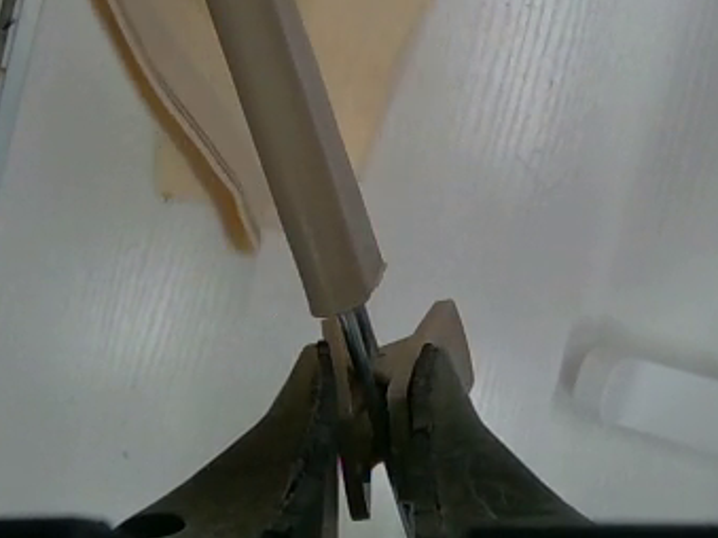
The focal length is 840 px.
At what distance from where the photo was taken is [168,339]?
362 millimetres

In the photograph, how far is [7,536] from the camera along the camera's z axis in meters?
0.04

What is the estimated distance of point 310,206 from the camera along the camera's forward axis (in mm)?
120

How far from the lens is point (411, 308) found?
354 millimetres

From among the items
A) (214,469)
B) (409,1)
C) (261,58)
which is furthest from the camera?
(409,1)

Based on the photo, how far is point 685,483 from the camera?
1.156 feet

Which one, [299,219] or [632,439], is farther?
[632,439]

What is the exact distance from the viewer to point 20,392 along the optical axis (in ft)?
1.21

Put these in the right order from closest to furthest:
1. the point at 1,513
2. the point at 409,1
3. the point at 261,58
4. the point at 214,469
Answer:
the point at 214,469 → the point at 261,58 → the point at 409,1 → the point at 1,513

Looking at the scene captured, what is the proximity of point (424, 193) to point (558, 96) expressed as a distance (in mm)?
69

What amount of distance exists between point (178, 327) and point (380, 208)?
9.9 cm

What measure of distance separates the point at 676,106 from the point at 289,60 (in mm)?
270

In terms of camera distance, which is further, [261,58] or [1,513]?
[1,513]

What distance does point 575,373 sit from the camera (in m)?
0.35

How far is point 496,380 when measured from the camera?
354 millimetres

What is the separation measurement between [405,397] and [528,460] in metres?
0.26

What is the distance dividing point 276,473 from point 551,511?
30 mm

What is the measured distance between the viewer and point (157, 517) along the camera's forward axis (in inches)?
3.06

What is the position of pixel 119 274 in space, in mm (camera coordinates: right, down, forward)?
(-100, 2, 361)

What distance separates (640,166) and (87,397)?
0.833 ft

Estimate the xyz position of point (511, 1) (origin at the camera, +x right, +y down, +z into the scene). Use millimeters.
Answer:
(63, -111, 342)

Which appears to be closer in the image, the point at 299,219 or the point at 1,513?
the point at 299,219

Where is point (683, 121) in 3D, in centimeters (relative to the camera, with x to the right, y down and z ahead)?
(13.6, -6.2, 34.1)
